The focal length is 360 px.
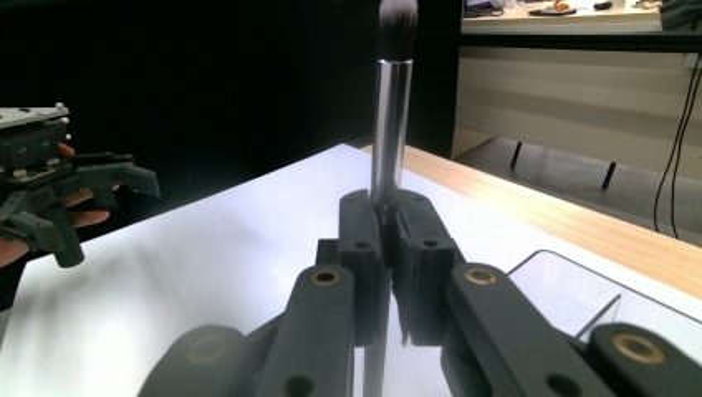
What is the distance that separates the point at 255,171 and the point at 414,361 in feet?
3.164

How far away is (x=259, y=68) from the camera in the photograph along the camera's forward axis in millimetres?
1059

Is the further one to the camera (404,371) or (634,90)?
(634,90)

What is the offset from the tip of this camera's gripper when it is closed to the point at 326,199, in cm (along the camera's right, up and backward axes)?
(-4.0, 0.8, -38.5)

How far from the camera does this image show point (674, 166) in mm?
1166

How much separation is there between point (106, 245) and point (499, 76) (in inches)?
60.45

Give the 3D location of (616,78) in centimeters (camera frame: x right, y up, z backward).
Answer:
(89.3, 40.4, -119.0)

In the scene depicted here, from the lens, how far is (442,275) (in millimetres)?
77

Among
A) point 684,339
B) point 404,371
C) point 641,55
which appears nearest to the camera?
point 684,339

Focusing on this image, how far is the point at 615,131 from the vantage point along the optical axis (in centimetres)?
126.1

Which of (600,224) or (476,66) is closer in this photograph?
(600,224)

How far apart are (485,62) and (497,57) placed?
2.28 inches

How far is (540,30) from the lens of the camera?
47.18 inches

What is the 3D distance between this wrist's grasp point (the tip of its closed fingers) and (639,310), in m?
0.153

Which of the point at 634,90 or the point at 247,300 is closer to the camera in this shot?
the point at 247,300

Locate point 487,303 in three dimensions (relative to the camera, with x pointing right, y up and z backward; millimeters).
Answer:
(24, -18, -62)

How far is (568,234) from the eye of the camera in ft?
1.305

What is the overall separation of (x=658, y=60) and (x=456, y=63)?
1.950ft

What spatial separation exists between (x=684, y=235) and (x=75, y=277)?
1.709 m

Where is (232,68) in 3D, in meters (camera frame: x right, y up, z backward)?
(-0.331, 0.371, -1.015)

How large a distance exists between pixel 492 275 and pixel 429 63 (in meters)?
1.329

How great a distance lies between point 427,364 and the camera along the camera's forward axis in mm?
265

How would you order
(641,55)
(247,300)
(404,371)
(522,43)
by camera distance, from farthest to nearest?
(641,55), (522,43), (247,300), (404,371)

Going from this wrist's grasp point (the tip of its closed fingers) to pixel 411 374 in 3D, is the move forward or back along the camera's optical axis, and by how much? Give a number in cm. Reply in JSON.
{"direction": "forward", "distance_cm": 14.8}

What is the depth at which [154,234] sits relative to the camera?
481 mm

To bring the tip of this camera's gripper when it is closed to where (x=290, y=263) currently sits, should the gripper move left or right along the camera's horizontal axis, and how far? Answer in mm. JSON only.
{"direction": "left", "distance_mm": 72}

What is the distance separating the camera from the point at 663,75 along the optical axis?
1090 mm
